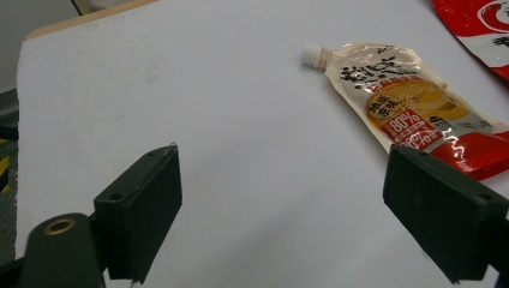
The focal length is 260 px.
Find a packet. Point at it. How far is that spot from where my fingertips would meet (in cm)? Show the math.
Where the fingertips would meet: pixel (277, 161), depth ≈ 11.4 cm
Packet: pixel (415, 117), depth ≈ 17.4 cm
Ahead = object depth − fingertip depth = 17.4 − 11.4 = 6.0 cm
Right of the fingertips ≈ 9.9 cm
Down from the fingertips ≈ -2.6 cm
Straight-line distance = √(ahead² + right² + down²) = √(6.0² + 9.9² + (-2.6)²) = 11.9 cm
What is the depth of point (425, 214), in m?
0.075
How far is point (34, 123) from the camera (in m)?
0.233
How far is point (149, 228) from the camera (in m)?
0.075
